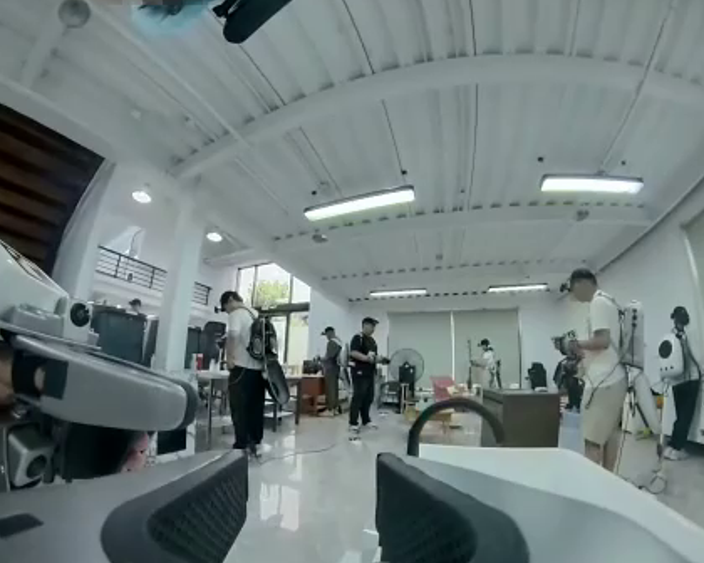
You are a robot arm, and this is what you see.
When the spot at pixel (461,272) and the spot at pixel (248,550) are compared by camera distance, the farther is the spot at pixel (461,272).
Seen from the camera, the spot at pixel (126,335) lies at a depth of 5.8 feet.
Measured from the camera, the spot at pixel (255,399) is 6.8 feet away.
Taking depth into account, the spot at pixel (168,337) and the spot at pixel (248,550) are 6.4 feet apart.
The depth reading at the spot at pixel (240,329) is 7.0 feet.
